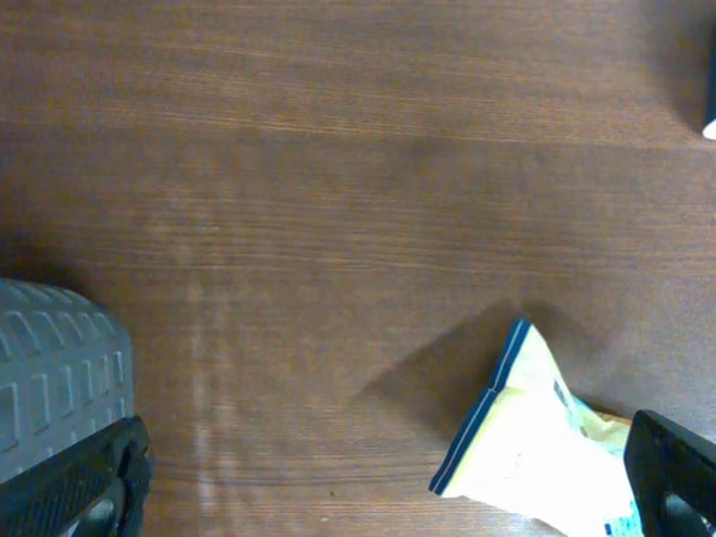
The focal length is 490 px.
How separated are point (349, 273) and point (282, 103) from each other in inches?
5.56

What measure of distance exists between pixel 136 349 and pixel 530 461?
0.30 m

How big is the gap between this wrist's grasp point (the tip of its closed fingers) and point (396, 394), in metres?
0.28

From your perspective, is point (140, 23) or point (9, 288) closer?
point (9, 288)

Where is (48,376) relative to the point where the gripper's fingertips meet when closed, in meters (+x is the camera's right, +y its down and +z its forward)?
(-0.152, 0.017, 0.143)

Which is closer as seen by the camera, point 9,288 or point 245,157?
point 9,288

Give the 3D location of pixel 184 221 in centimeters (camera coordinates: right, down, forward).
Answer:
(-13.0, -3.5, 37.6)

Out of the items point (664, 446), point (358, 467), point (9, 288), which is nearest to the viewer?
point (664, 446)

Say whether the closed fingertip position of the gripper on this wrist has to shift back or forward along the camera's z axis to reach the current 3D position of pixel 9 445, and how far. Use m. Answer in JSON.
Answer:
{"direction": "forward", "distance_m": 0.111}

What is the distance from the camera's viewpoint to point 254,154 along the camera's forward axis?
0.38 meters

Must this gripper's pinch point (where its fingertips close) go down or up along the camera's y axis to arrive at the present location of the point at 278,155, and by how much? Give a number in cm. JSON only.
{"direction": "up", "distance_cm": 12.0}

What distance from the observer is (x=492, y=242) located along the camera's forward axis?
376 millimetres

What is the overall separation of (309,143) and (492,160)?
0.14m

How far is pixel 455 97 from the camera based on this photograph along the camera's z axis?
0.38 m

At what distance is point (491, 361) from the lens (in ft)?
1.23

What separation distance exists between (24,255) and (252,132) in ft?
0.63

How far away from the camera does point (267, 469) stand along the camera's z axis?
14.57 inches

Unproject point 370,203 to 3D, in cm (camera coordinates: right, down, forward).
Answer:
(1.0, -5.0, 37.7)

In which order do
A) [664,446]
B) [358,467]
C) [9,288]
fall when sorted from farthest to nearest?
1. [358,467]
2. [9,288]
3. [664,446]

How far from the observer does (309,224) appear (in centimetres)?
37.6

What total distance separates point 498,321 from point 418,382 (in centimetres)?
7.9

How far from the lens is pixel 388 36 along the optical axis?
0.38m

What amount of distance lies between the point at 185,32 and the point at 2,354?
0.28m

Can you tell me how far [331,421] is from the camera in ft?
1.22

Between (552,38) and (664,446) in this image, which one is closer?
(664,446)

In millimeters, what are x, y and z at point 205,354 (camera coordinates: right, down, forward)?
(-114, 65, 373)

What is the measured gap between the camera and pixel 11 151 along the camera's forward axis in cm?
37.7
